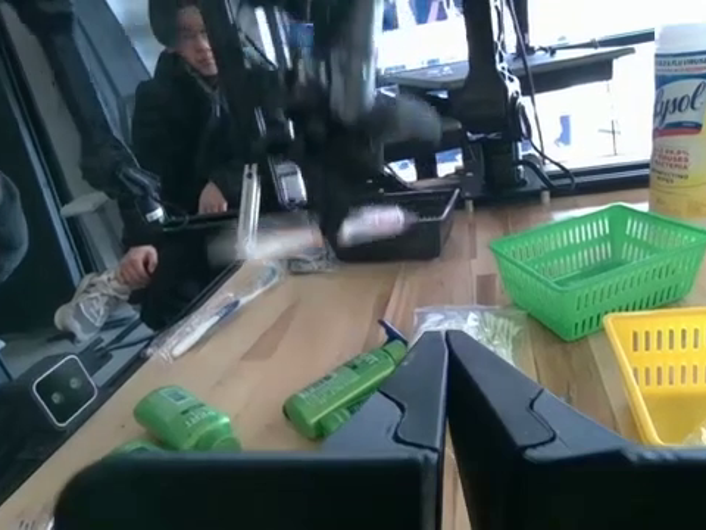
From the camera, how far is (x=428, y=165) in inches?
39.26

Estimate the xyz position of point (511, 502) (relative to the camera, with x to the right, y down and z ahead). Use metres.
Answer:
(0.021, 0.031, 0.060)

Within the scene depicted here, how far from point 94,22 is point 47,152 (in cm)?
70.7

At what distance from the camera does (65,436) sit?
1.271 ft

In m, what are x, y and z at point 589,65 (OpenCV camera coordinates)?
(0.526, -0.445, 1.013)

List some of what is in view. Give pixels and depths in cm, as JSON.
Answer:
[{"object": "table", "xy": [256, 340], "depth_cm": 46.7}]

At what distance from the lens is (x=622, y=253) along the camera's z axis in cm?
43.6

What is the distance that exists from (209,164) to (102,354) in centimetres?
124.5

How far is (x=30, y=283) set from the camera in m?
2.60

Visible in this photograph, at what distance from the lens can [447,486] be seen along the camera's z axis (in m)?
0.27

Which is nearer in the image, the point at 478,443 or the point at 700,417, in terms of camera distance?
the point at 478,443

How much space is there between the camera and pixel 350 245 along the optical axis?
0.58m

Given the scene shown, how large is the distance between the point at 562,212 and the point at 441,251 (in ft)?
0.58

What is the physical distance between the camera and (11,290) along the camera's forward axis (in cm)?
262.9

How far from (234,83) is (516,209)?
431 mm

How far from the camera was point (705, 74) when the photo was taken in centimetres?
40.9

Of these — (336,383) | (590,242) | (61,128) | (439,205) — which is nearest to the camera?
(336,383)

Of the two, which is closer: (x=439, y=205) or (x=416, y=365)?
(x=416, y=365)
